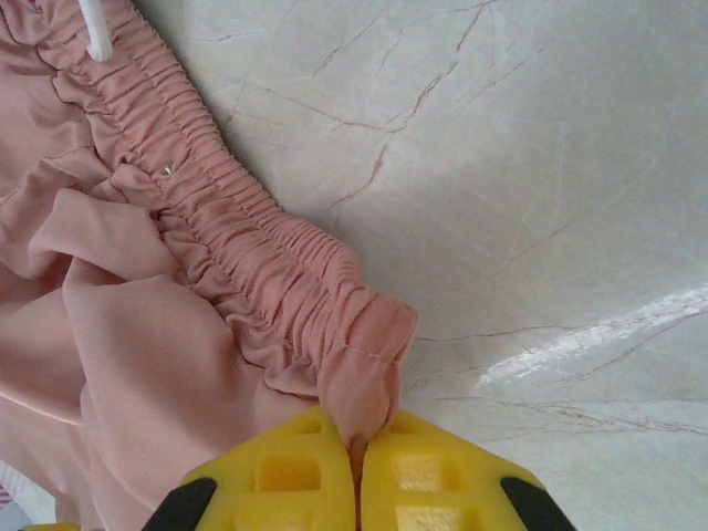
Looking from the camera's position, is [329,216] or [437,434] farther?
[329,216]

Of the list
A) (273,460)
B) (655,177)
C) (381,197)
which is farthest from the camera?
(381,197)

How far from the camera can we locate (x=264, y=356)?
0.137 m

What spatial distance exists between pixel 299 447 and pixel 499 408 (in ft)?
0.289

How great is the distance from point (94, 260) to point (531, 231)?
0.443 ft

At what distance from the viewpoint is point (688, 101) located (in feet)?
0.283

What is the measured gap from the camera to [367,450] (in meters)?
0.071

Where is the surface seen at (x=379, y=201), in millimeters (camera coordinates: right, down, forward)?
(9, -19, 128)

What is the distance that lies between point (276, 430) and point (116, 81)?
0.413 ft

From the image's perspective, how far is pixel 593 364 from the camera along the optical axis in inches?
4.62

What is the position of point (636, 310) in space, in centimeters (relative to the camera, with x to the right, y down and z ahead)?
(7.1, 1.1, 10.7)

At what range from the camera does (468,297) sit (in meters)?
0.127

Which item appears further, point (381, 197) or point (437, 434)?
point (381, 197)

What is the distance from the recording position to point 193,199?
14.3cm

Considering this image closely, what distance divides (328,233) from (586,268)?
72 mm

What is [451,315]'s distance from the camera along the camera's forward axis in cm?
13.2

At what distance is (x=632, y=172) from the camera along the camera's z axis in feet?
0.313

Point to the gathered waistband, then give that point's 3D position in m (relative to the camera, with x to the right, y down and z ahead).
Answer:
(254, 276), at (-0.029, 0.003, 0.136)
